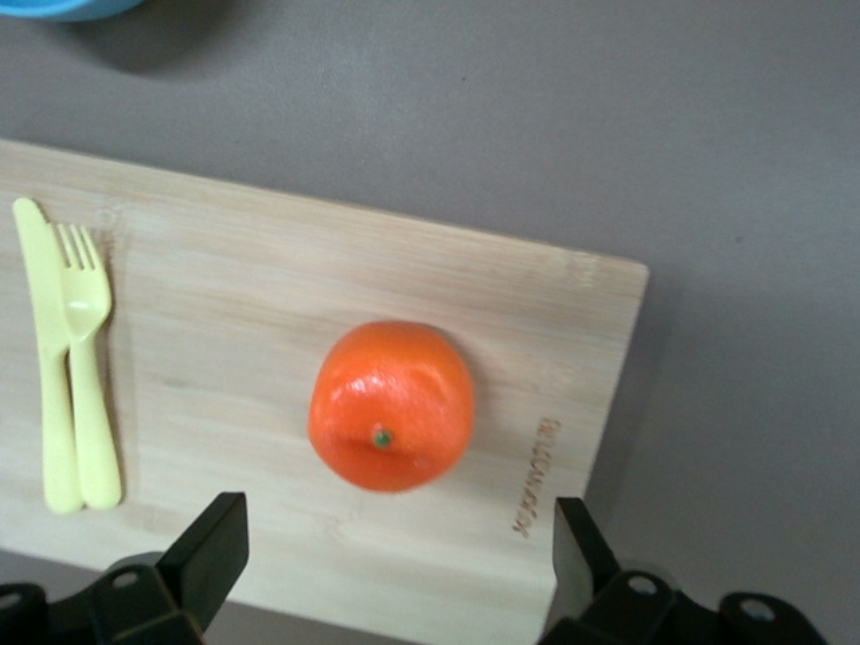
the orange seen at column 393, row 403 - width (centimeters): 6.9
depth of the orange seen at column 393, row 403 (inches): 8.4
